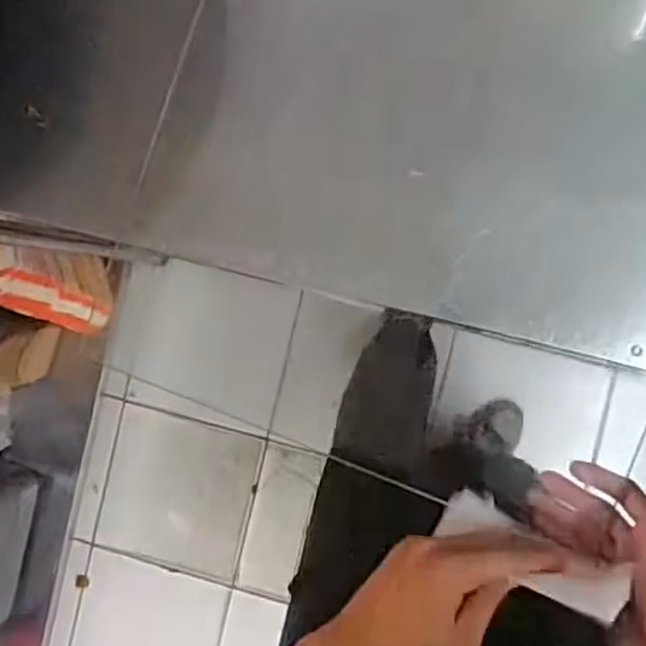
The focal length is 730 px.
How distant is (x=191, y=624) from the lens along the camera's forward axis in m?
1.480

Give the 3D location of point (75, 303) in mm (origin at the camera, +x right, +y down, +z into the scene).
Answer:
(-409, -31, 1225)

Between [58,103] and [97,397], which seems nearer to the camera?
[58,103]

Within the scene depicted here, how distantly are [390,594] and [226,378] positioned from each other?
1004 millimetres

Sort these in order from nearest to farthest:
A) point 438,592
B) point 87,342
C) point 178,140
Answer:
point 438,592, point 178,140, point 87,342

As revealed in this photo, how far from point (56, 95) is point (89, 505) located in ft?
3.469

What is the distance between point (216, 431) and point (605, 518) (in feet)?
3.357

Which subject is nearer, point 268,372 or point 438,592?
point 438,592

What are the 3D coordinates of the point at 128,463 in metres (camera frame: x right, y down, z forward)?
(-0.390, 0.283, 1.489)

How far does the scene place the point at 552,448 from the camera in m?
1.344

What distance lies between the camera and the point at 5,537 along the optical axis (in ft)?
4.108

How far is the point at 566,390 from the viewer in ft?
4.339

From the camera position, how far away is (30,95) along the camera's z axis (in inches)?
23.98

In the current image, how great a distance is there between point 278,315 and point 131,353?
291 mm

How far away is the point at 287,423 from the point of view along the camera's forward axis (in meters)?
1.449

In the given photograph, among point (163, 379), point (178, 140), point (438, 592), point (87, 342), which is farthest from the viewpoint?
point (163, 379)

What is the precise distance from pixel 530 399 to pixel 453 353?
0.549 feet

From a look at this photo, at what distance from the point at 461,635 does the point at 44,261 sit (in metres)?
0.915

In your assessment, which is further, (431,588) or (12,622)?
(12,622)

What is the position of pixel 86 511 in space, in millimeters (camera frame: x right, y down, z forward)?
(-471, 377, 1480)

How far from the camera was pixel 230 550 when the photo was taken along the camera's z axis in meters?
1.464

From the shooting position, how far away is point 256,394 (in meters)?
1.442

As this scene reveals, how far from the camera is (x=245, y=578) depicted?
1.457m
